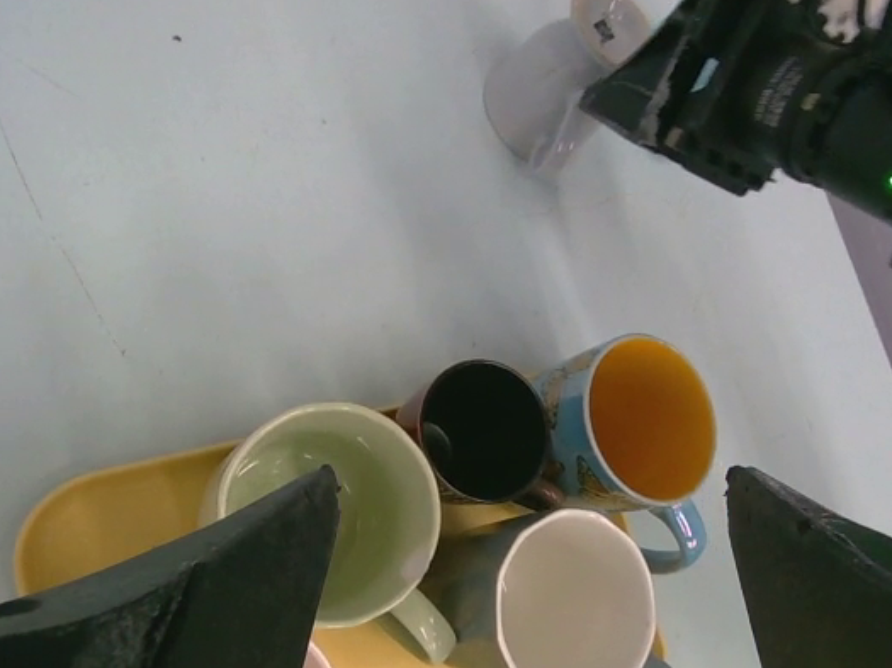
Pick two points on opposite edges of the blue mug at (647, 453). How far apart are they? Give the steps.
Physical span ≈ 8.7 cm
Endpoints: (550, 466), (713, 445)
Apparent span = sqrt((713 - 550)^2 + (466 - 445)^2) = 164 px
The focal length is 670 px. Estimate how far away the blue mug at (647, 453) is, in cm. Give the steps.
Distance = focal length * physical span / apparent span = 670 * 8.7 / 164 = 35.5 cm
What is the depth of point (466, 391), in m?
0.319
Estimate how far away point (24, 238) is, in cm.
29.8
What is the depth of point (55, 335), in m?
0.296
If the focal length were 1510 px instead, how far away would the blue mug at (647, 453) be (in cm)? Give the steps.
Distance = focal length * physical span / apparent span = 1510 * 8.7 / 164 = 80.1 cm
